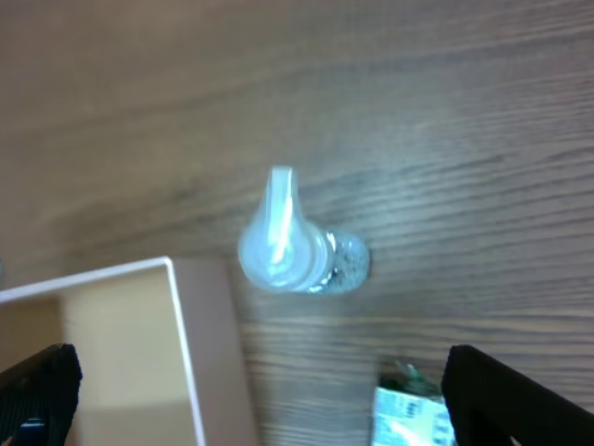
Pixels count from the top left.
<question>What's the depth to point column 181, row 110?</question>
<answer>0.380 m</answer>
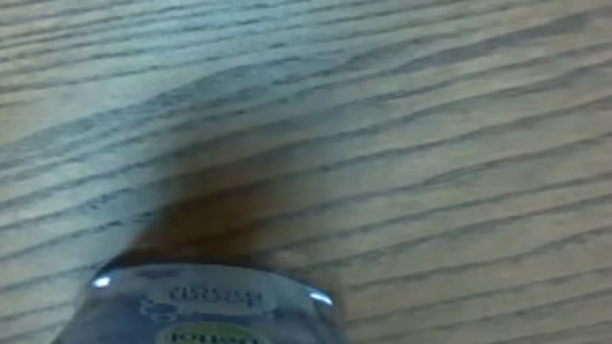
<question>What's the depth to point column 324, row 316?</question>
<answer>0.214 m</answer>
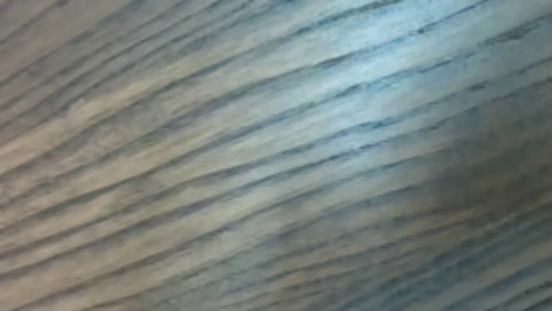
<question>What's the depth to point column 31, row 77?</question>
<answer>0.184 m</answer>
